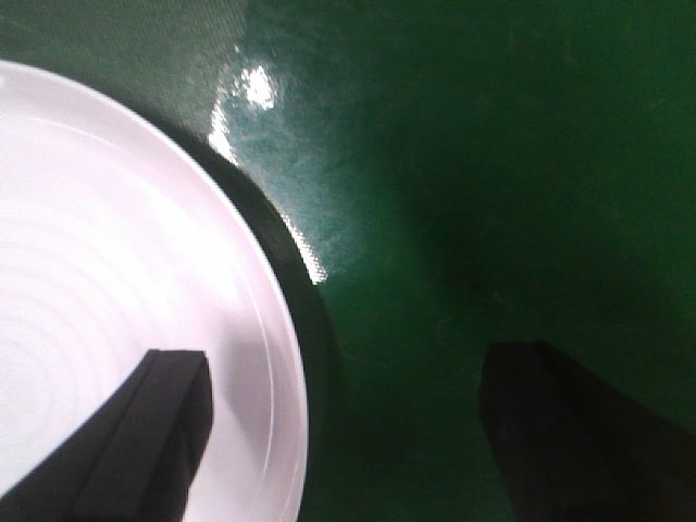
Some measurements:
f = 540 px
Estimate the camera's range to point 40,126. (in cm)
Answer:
around 15.0 centimetres
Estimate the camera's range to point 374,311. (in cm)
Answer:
around 15.7 centimetres
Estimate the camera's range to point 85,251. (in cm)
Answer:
around 15.4 centimetres
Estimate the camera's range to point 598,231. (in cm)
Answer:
around 15.2 centimetres
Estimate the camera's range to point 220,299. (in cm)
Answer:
around 15.3 centimetres
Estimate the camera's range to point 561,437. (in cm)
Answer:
around 8.0 centimetres
